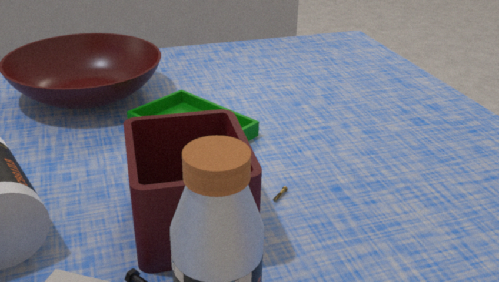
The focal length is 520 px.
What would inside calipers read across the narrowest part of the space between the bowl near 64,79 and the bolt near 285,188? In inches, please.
7.9 in
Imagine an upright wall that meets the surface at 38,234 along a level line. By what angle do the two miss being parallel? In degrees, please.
0°
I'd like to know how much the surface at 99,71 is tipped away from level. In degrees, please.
27°
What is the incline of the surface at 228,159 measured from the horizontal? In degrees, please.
0°
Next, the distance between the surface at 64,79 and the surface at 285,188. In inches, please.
12.9 in
